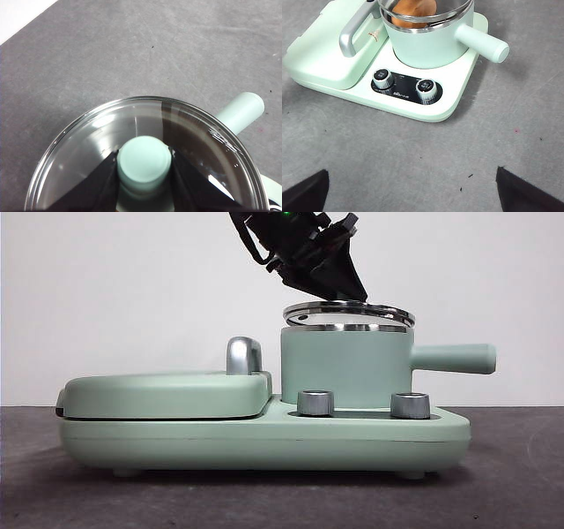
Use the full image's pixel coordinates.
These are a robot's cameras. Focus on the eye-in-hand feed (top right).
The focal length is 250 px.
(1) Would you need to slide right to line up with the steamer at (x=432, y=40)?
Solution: yep
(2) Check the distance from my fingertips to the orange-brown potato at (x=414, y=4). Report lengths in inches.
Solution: about 14.1 inches
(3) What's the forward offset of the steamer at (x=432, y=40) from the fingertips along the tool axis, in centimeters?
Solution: about 30.4 centimeters
